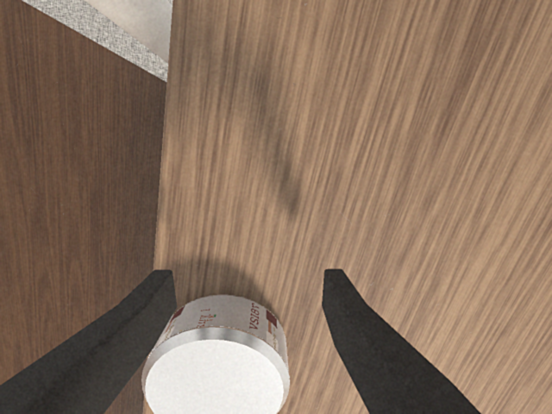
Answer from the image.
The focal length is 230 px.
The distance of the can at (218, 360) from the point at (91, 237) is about 0.678 metres.
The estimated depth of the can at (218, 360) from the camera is 0.123 metres.
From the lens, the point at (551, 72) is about 0.121 metres away.
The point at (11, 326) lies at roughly 0.441 metres from the camera.
